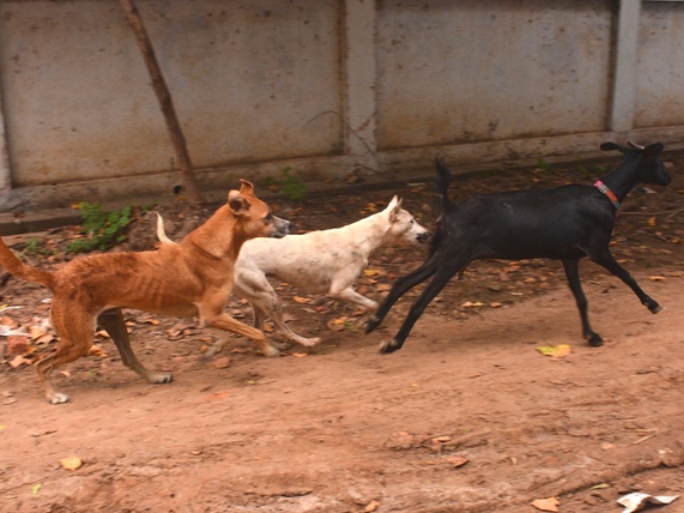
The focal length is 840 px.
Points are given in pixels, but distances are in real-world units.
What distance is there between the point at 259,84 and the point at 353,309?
3.63m

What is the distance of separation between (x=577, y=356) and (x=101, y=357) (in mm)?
3833

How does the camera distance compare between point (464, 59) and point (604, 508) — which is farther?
point (464, 59)

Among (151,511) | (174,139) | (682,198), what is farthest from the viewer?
(682,198)

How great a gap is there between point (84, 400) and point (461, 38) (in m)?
7.56

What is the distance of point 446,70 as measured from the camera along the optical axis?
1142 centimetres

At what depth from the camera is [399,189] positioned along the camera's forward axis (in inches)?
415

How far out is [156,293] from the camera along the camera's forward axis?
6.08 meters

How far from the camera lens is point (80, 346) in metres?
5.89

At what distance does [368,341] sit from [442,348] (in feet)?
2.13

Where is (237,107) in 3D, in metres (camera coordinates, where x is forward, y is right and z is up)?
(10.05, -1.25, 1.78)

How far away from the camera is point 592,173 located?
11753mm

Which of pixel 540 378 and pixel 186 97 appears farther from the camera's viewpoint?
pixel 186 97

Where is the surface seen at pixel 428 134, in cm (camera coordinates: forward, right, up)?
(1141, 116, 164)

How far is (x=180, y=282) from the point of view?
6.15m

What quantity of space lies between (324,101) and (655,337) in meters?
5.31

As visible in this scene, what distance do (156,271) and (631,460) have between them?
11.3 feet

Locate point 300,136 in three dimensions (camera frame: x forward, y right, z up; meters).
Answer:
(10.49, -0.52, 1.50)

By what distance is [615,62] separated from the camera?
12766mm

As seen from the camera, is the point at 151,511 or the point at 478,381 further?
the point at 478,381

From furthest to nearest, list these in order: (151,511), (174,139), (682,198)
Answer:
(682,198) > (174,139) > (151,511)

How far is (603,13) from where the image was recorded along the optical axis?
1260 cm

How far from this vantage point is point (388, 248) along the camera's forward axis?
29.5ft
